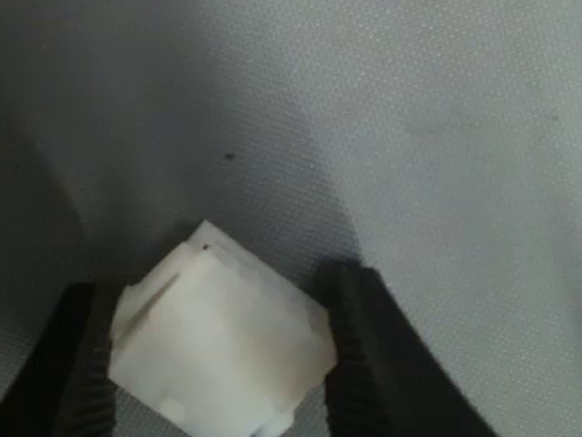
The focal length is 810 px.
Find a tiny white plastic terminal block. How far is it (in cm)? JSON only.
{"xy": [222, 347], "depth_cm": 11.2}
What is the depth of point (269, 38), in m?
0.113
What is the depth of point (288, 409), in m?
0.114
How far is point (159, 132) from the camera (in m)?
0.117
